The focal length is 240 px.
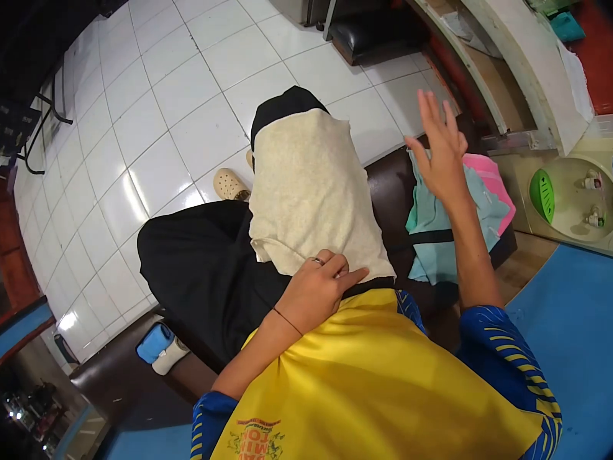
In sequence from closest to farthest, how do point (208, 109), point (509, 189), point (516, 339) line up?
point (516, 339) < point (509, 189) < point (208, 109)

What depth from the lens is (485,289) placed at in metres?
0.25

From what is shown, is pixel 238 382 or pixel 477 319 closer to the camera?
pixel 477 319

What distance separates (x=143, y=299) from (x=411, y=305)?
1266 mm

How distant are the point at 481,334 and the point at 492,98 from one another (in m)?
0.49

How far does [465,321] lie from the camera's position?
25.3 cm

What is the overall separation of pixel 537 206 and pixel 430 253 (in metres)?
0.46

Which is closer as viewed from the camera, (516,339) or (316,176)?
(516,339)

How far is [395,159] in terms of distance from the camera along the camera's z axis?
0.44 meters

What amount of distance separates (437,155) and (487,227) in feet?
0.94

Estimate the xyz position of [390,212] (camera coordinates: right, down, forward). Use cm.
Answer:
(16.3, -3.5, 44.0)

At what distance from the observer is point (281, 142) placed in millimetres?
364

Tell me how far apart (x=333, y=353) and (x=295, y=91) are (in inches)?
38.57

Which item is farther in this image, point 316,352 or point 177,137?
point 177,137

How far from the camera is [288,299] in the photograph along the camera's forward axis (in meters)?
0.29

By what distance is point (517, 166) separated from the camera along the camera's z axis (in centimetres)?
46.9

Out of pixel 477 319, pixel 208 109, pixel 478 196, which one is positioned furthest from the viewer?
pixel 208 109

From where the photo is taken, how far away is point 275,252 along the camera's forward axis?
353 millimetres

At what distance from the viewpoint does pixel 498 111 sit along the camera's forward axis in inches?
13.65

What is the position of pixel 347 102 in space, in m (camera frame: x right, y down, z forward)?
(0.167, -0.548, 0.893)

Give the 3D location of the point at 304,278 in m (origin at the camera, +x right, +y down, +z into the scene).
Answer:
(-0.003, 0.063, 0.302)

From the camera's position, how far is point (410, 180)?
425 mm

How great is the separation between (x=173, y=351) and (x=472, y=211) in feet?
2.13
